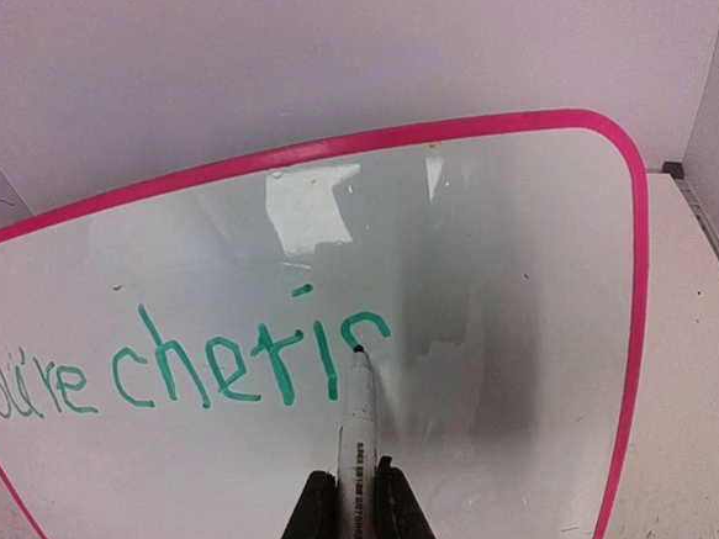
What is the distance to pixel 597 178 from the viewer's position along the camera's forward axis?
115 mm

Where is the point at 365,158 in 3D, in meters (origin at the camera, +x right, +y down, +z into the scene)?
(0.002, -0.032, 0.122)

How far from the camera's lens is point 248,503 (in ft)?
0.54

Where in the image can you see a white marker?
(353, 436)

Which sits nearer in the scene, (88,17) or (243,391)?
(243,391)

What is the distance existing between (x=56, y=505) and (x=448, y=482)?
8.95 inches

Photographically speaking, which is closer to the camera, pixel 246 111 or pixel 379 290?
pixel 379 290

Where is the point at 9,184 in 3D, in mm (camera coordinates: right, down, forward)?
(-716, -178, 655)

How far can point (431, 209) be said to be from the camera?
12.4 cm

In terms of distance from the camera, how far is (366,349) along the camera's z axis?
139 millimetres

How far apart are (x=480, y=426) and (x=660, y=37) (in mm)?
490

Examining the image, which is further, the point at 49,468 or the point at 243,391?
the point at 49,468

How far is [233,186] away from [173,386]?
0.08 metres

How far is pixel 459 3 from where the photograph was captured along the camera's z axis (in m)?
0.38

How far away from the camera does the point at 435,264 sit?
0.13 m

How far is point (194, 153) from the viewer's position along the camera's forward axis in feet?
1.89

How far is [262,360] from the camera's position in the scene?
144mm

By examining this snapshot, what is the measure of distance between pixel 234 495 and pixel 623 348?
0.548 feet
